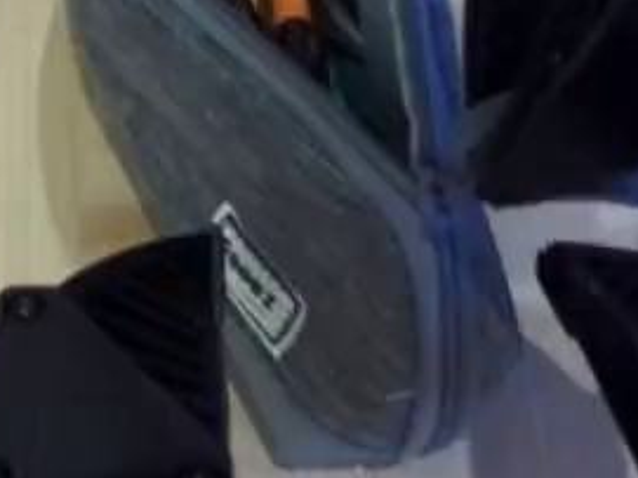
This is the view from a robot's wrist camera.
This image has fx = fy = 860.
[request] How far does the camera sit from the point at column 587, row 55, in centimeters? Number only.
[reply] 11.9
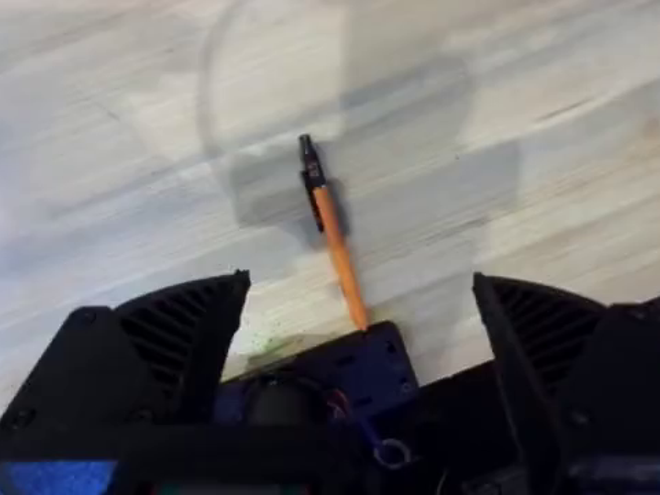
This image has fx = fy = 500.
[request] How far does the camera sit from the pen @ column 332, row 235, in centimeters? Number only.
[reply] 34.3
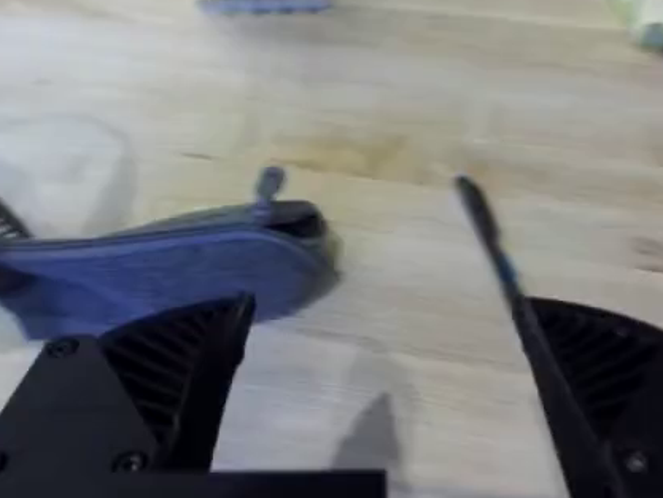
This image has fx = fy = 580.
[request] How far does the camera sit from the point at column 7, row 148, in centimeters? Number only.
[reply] 53.5
